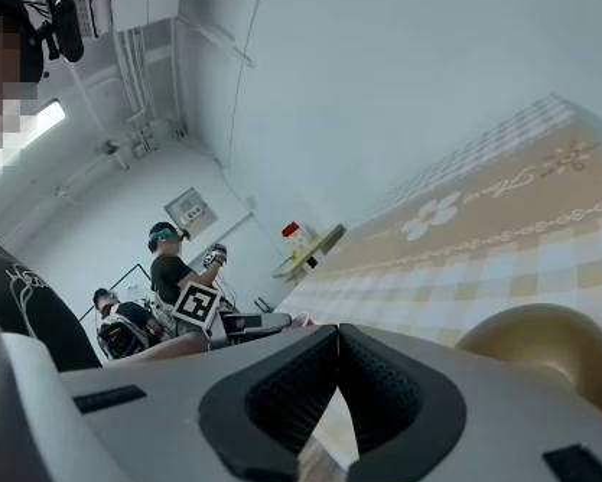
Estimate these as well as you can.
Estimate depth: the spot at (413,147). 34.9 inches
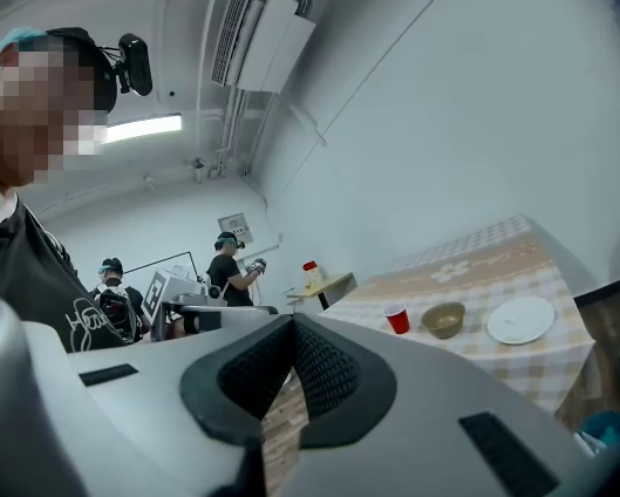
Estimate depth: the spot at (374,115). 44.9 inches
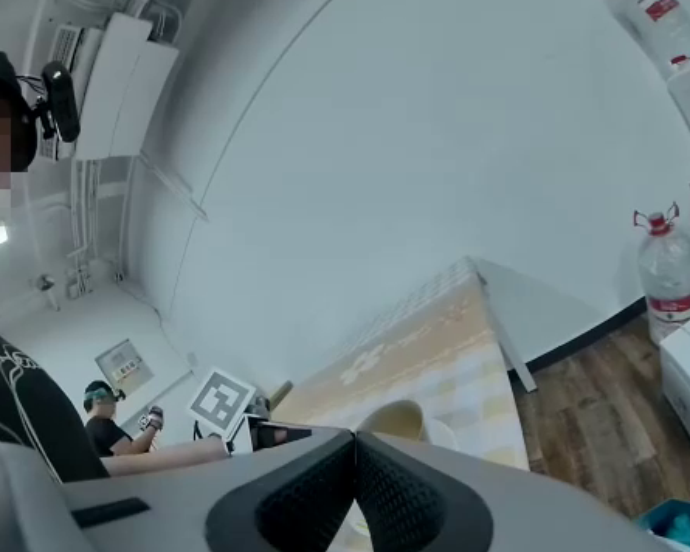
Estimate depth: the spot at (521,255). 33.4 inches
